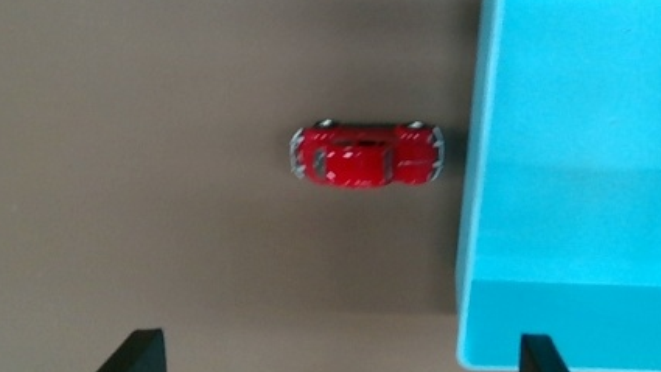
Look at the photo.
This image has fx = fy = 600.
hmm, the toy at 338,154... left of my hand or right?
left

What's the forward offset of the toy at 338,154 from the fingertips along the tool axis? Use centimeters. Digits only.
28.2

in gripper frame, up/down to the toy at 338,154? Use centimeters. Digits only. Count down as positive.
-0.9

